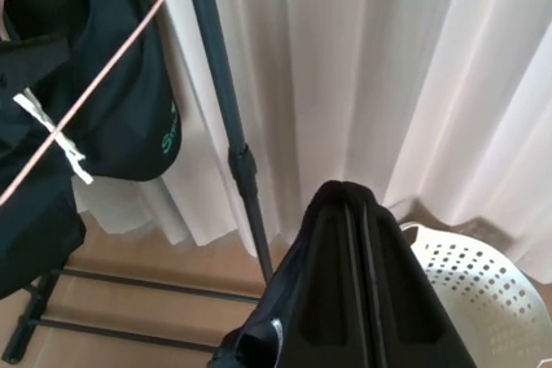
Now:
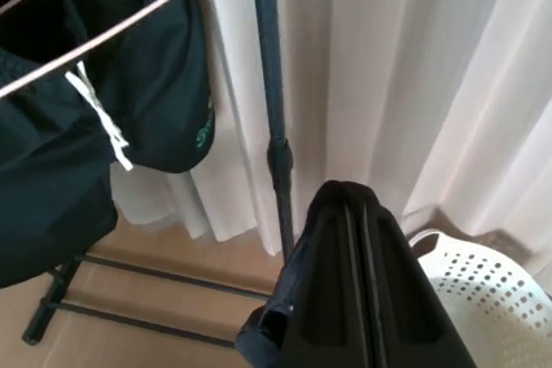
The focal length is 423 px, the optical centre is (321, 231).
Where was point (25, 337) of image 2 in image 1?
[5, 357]
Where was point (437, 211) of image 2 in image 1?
[415, 203]
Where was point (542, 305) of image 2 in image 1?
[525, 291]
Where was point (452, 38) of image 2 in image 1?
[414, 29]
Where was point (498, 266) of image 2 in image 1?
[479, 254]
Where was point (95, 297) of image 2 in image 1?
[75, 311]
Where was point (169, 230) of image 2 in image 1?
[147, 237]
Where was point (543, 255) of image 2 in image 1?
[524, 241]
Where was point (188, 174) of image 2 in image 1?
[159, 180]
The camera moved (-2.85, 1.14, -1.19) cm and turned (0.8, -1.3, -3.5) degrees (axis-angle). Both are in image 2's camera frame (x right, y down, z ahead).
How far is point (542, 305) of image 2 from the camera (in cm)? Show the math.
In image 1: (525, 291)
Lens distortion: small
With the camera's turn undone = (525, 291) rotated by (-0.8, 1.3, 3.5) degrees = (533, 311)
Parallax in x = 533 − 542 = -9 px, too small to triangulate
Depth by eye ≈ 100.9 cm
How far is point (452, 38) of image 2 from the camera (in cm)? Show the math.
In image 1: (414, 29)
Lens distortion: small
With the camera's turn undone = (414, 29) rotated by (-0.8, 1.3, 3.5) degrees = (435, 41)
Parallax in x = 435 − 452 = -17 px
Pixels from centre = 435 − 321 = 114 px
Depth = (focal length × move right − pixels from centre × move ahead) ÷ parallax = (423 × (-2.85) − 114 × (-1.19)) ÷ (-17) = (-1205.55 − (-135.66)) ÷ (-17) = -1069.89 ÷ (-17) = 62.9 cm
